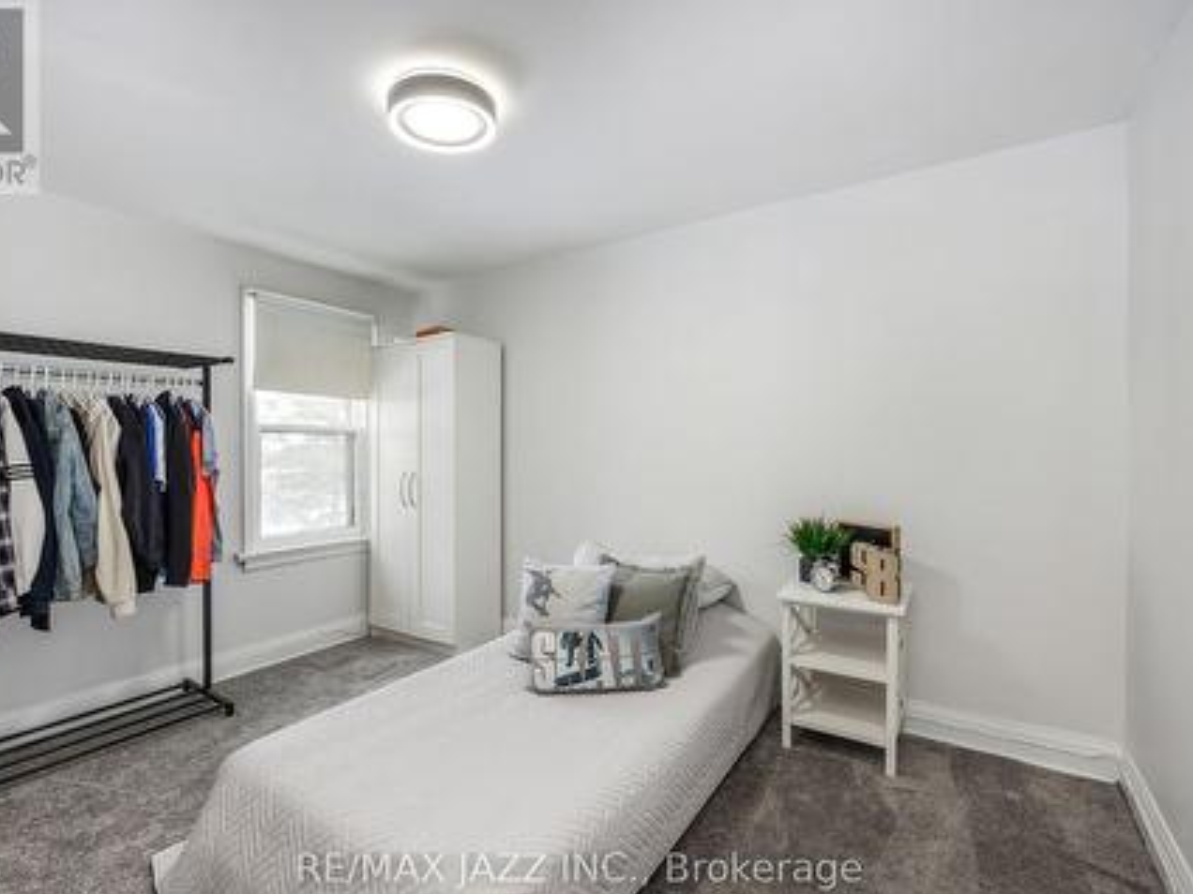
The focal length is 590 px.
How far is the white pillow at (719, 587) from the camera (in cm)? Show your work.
Edges: (708, 564), (708, 609)
True size: about 23.0 cm
Size in pixels = 609 - 564 = 45 px
Depth = focal length * true size / size in pixels = 590 * 23.0 / 45 = 301.6 cm
